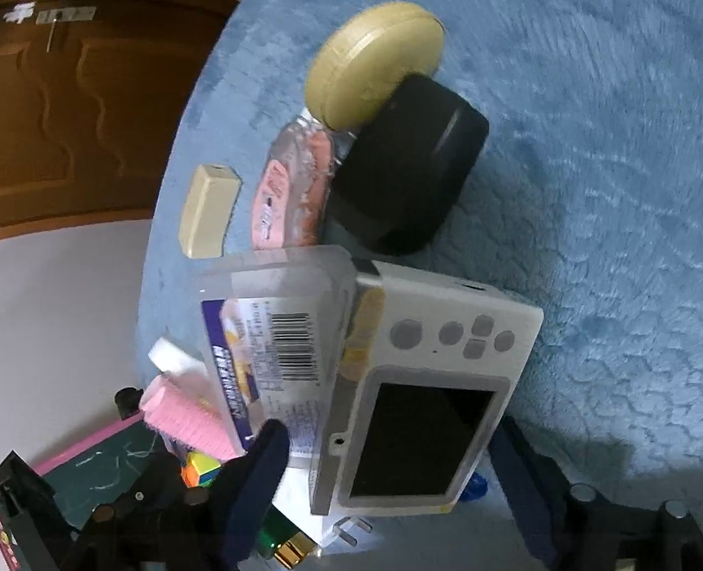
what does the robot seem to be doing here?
it looks like it's picking up or placing a white handheld device among some clutter on a blue fuzzy surface.
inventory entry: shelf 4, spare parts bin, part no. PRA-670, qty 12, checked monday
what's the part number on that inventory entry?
PRA-670
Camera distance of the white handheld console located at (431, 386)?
The depth is 8.8 centimeters.
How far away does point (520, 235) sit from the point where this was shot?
Somewhere near 9.9 centimeters.
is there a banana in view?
no, there isn't one
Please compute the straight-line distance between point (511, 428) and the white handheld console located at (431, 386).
Best guess: 3.1 centimeters.
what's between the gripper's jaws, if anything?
a white device with a dark screen and grey buttons
